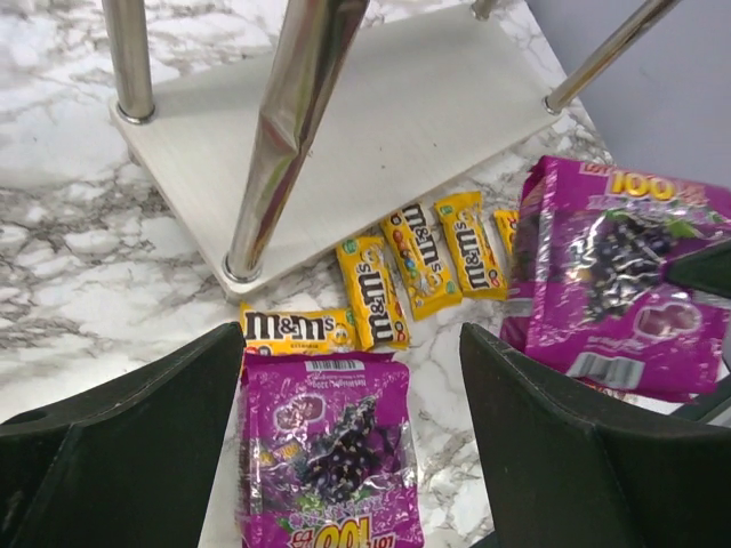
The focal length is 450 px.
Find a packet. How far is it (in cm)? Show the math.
Pixel: (328, 459)
Opposite edges: (241, 450), (412, 450)
Size in the image = 412 - 241 = 171 px
Actual size ≈ 13.2 cm
Depth = focal length · actual size / size in the image = 450 · 13.2 / 171 = 34.7 cm
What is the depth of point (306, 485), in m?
0.312
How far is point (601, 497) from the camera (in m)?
0.062
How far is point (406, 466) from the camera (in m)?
0.352
